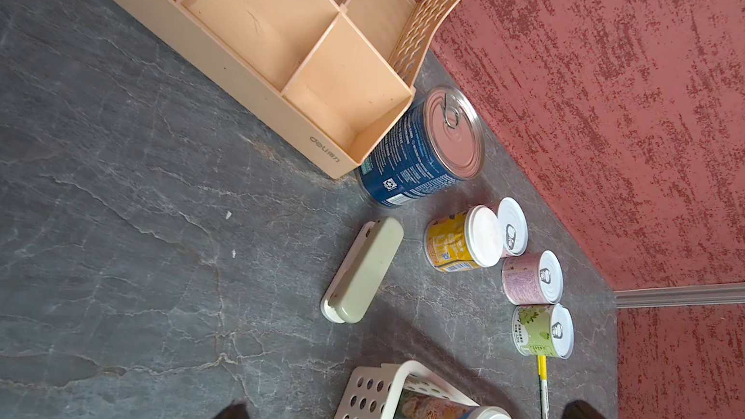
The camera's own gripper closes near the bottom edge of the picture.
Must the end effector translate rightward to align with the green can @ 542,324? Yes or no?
Yes.

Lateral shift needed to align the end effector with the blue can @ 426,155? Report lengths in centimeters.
1.8 right

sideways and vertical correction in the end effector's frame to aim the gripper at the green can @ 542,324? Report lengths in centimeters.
20.0 right / 23.7 down

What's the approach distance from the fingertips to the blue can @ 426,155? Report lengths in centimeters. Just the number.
21.8

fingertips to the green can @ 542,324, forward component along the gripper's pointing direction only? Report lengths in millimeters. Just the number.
306

